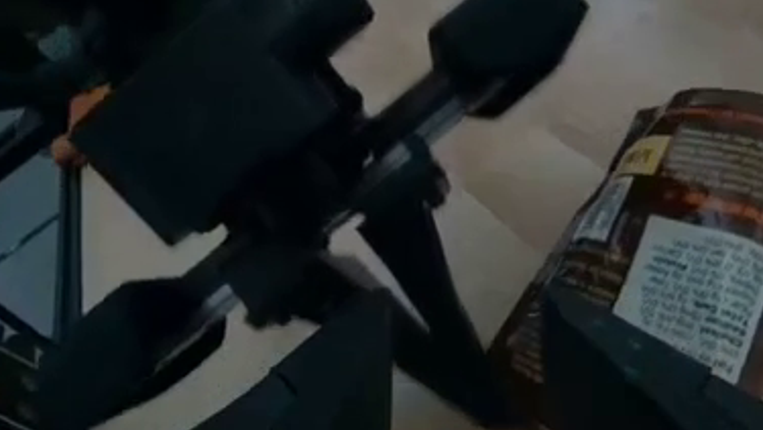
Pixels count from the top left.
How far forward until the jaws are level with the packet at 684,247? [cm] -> 8.6 cm
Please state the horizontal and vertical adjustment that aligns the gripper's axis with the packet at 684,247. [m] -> Right: 0.075 m, then down: 0.028 m
